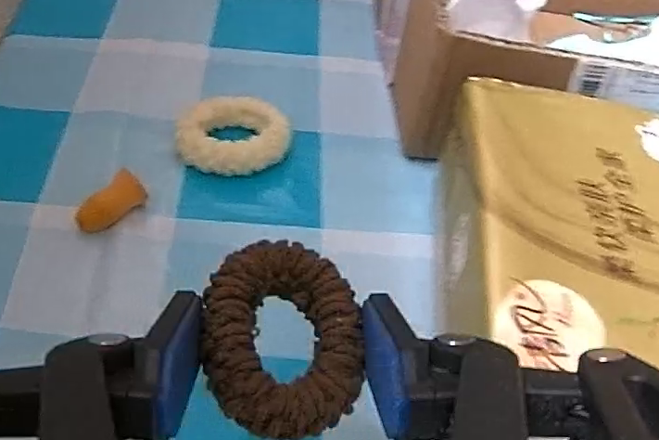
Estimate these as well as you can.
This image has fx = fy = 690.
(1) What's the cream scrunchie @ <201, 151>'s width? (in cm)
Solution: about 4.6 cm
(2) The cream scrunchie @ <201, 151> and the orange earplug @ <124, 193>: distance? (in cm)
Solution: about 3.8 cm
(3) Which is closer: the brown scrunchie @ <294, 273>, the orange earplug @ <124, 193>?
Solution: the brown scrunchie
